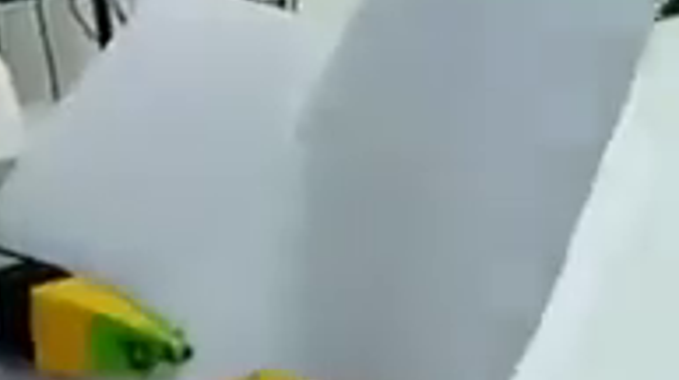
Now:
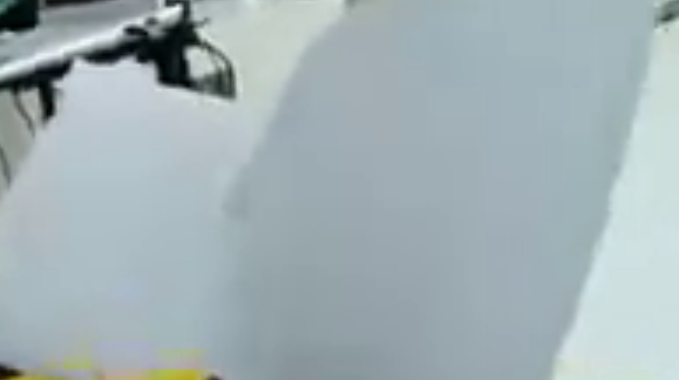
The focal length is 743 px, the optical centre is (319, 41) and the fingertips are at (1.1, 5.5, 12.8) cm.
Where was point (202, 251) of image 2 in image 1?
[263, 165]
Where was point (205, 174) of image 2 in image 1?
[272, 87]
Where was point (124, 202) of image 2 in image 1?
[192, 109]
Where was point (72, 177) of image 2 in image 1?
[135, 80]
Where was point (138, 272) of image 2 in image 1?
[199, 183]
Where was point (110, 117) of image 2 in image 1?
[180, 22]
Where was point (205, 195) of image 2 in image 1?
[271, 108]
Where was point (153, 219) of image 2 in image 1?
[220, 130]
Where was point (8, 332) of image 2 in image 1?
[56, 231]
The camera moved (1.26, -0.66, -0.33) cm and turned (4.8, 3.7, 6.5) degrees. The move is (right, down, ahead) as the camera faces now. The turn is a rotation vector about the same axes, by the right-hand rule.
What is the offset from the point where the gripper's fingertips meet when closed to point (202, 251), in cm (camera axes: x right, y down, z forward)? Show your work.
Same point in image 1: (263, 165)
Lens distortion: too large to triangulate
Depth by eye ≈ 24.2 cm
Right of the camera ≈ -4.0 cm
Down from the camera ≈ 7.1 cm
Offset = (right, down, depth) - fingertips = (-4.0, 7.1, 24.2) - (1.1, 5.5, 12.8) = (-5.1, 1.6, 11.4) cm
Between the fingers? no
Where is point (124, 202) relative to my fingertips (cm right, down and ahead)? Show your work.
Same point in image 1: (192, 109)
Lens distortion: too large to triangulate
Depth by eye ≈ 26.6 cm
Right of the camera ≈ -7.3 cm
Down from the camera ≈ 6.0 cm
Offset = (right, down, depth) - fingertips = (-7.3, 6.0, 26.6) - (1.1, 5.5, 12.8) = (-8.4, 0.5, 13.8) cm
Between the fingers? no
